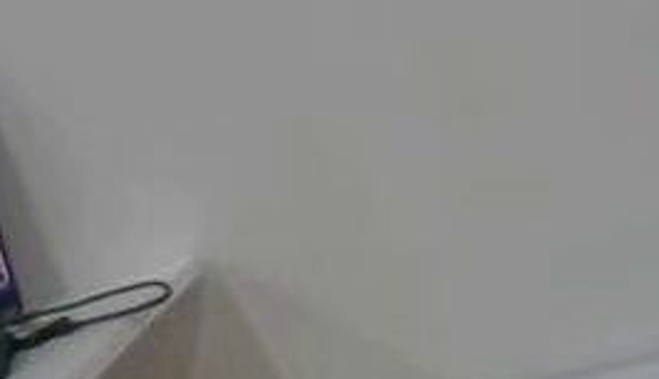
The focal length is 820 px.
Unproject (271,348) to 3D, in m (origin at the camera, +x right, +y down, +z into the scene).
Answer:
(-0.056, 0.150, 0.760)

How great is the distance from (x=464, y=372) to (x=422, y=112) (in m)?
0.23

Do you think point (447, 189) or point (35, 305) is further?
point (35, 305)

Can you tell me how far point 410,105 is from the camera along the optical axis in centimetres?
71.0

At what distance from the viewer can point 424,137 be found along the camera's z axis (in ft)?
2.33

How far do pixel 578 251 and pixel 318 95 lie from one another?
0.26m

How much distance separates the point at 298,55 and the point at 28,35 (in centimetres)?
25.9

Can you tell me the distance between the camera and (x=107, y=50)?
74.3 centimetres

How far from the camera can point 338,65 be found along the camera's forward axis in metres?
0.71

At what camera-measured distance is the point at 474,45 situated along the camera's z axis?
0.70 m

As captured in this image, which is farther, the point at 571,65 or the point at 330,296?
the point at 330,296

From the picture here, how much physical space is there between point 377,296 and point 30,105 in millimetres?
373

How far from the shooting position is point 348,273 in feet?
2.42

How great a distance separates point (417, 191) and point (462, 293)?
0.320 ft

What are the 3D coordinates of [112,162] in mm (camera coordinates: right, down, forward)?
(-206, -26, 757)

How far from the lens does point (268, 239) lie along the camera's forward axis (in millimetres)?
745

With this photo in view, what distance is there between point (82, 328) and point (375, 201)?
27.5 cm

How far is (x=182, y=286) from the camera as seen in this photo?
27.14 inches

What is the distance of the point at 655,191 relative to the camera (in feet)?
2.27

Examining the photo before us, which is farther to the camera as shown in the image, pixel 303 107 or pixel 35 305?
pixel 35 305

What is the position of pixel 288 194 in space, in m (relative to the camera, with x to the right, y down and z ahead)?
(-0.039, 0.005, 0.737)
